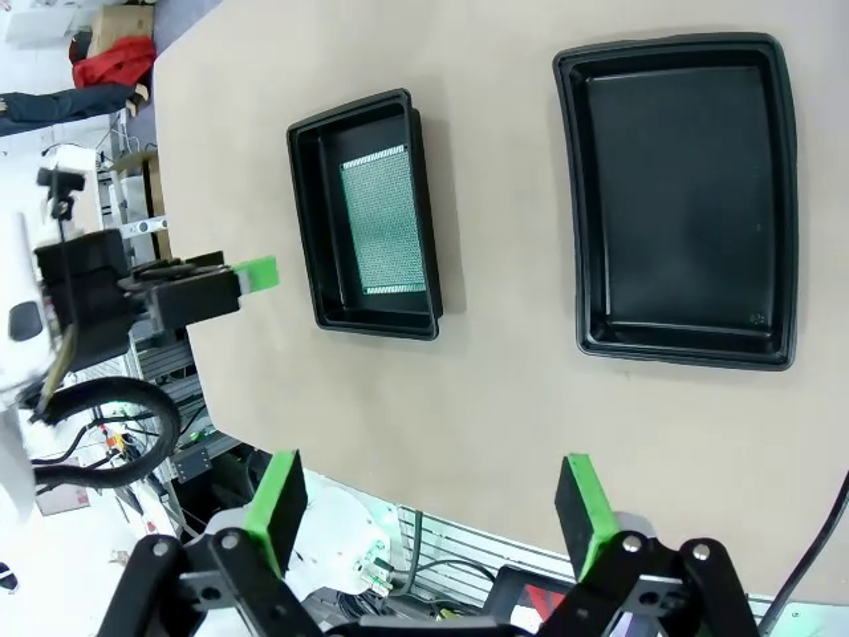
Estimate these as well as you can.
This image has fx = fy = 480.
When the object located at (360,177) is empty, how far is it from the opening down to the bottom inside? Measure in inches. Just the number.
1.2
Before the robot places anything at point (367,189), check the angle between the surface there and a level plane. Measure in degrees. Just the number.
1
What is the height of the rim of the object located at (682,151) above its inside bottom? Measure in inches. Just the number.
1.2
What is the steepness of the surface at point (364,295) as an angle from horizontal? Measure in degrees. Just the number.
1
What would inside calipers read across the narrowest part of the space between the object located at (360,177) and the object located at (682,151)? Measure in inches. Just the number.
4.2
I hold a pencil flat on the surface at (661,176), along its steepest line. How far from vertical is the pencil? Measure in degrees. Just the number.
90
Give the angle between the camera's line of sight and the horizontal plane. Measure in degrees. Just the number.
51
